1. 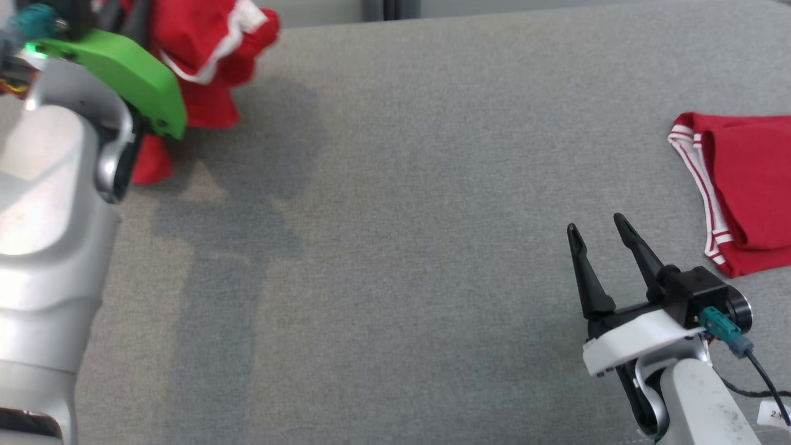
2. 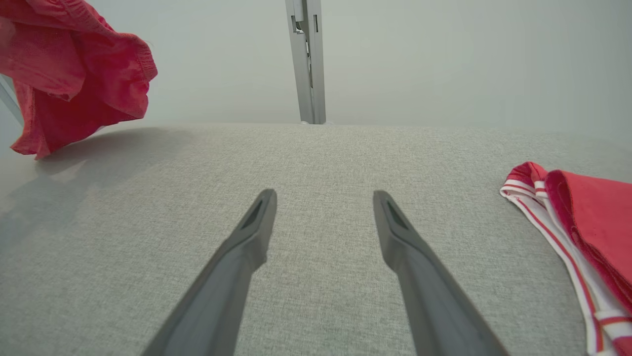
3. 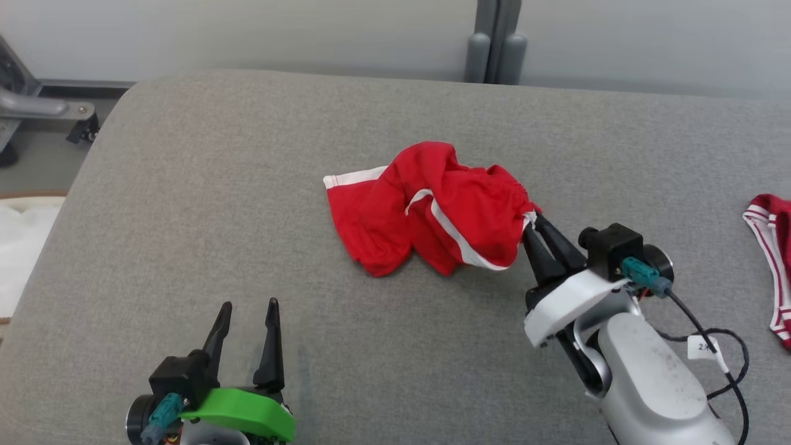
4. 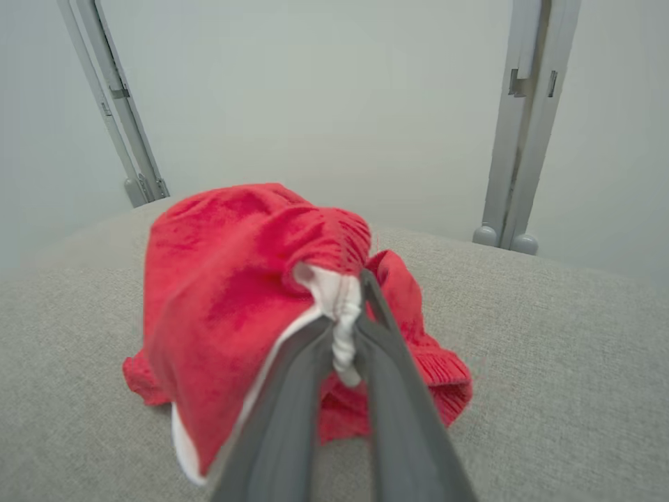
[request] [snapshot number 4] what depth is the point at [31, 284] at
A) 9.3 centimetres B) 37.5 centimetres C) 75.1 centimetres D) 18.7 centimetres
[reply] B
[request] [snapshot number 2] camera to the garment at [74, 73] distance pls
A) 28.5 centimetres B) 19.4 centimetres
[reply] A
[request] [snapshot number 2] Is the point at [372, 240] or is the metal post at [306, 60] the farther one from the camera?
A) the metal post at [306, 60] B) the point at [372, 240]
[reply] A
